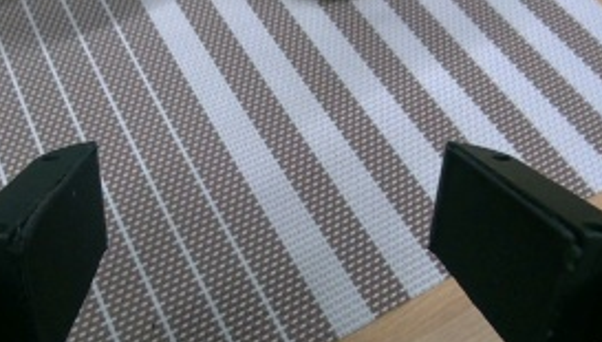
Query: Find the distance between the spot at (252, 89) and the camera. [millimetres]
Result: about 157 millimetres
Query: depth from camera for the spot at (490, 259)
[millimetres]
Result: about 94 millimetres
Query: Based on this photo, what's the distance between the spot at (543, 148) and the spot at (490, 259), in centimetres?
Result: about 8 centimetres
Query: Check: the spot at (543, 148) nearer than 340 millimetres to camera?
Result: yes
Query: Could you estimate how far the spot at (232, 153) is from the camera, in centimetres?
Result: about 14 centimetres
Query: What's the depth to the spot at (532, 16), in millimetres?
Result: about 187 millimetres
